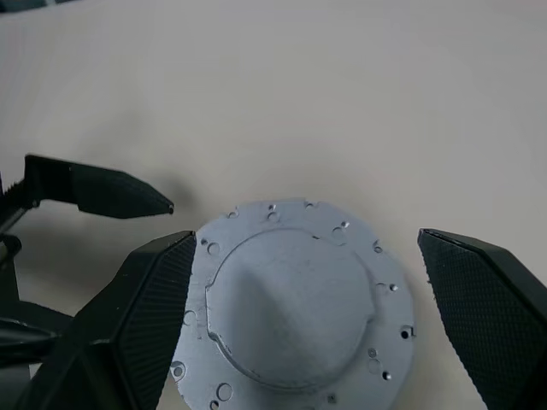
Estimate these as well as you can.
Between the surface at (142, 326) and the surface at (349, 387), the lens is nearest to the surface at (142, 326).
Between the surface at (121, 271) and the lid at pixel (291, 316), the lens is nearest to the surface at (121, 271).
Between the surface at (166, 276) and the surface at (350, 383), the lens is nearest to the surface at (166, 276).
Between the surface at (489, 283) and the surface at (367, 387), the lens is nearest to the surface at (489, 283).
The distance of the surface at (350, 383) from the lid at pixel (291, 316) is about 3 cm.
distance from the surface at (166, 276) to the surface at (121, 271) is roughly 1 cm
